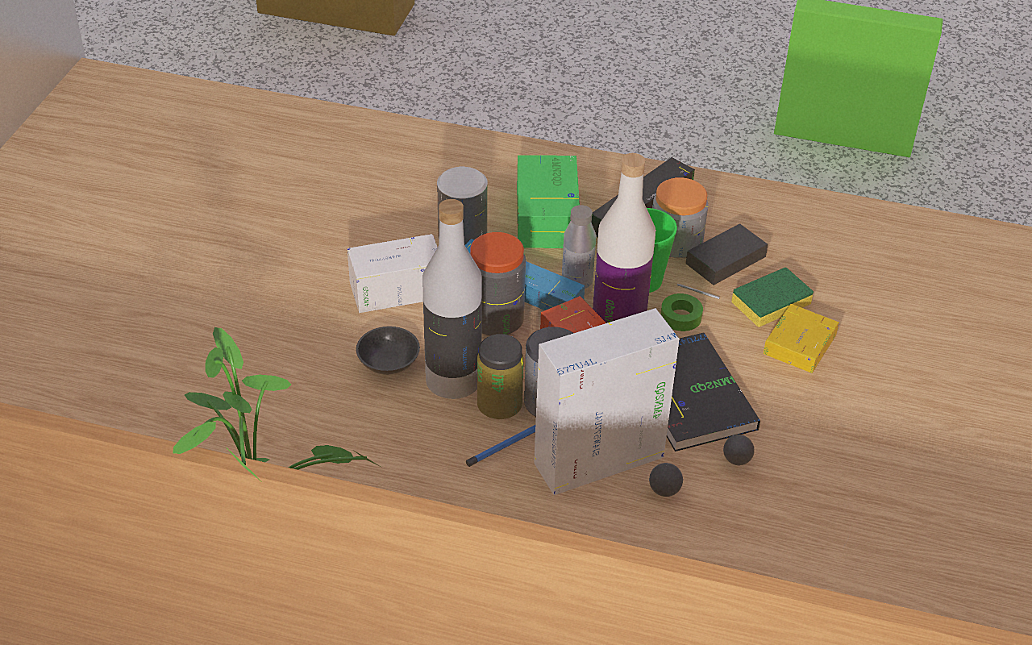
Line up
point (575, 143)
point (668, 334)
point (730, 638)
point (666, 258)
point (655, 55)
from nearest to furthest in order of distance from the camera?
point (730, 638), point (668, 334), point (666, 258), point (575, 143), point (655, 55)

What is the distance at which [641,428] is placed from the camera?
185.4 cm

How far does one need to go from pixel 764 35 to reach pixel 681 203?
1.925 meters

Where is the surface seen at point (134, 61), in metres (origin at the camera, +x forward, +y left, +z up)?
(3.781, 0.979, 0.669)

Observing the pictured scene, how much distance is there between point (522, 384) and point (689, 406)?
0.226 m

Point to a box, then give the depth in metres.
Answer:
(726, 254), 2.176 metres

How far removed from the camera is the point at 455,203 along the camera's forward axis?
1.813m

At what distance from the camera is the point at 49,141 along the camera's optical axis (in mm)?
2391

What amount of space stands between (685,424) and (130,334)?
2.572 feet

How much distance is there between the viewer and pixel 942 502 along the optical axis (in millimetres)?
1871

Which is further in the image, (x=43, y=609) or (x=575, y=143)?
(x=575, y=143)

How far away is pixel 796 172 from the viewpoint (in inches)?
137.47

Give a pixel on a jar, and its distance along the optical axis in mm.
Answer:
(501, 281), 2000 mm

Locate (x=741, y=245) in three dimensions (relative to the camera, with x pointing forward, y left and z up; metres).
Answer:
(2.191, -0.335, 0.114)

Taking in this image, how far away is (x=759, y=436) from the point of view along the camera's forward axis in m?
1.948

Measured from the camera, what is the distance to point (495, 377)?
1.901 meters

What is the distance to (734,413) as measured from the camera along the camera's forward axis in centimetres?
195.2

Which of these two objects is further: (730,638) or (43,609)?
(43,609)

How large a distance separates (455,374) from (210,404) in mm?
381
